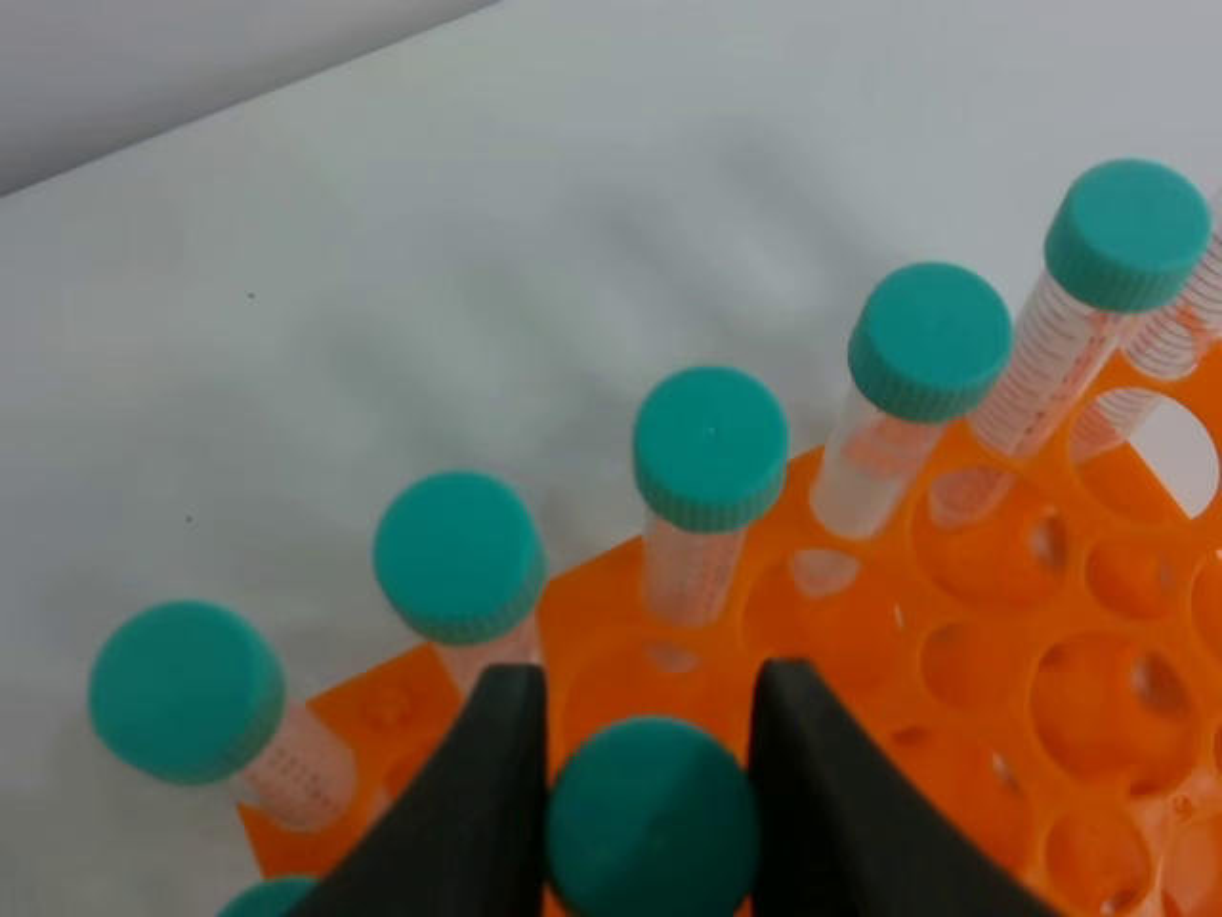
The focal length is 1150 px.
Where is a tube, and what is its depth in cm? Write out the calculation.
Location: (652, 824)
Edge pixels: (547, 816), (757, 816)
Size in the image = 757 - 547 = 210 px
True size ≈ 1.9 cm
Depth = focal length * true size / size in the image = 1150 * 1.9 / 210 = 10.4 cm
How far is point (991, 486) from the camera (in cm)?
23.9
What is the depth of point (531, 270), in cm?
32.0
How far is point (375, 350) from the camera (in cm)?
30.6
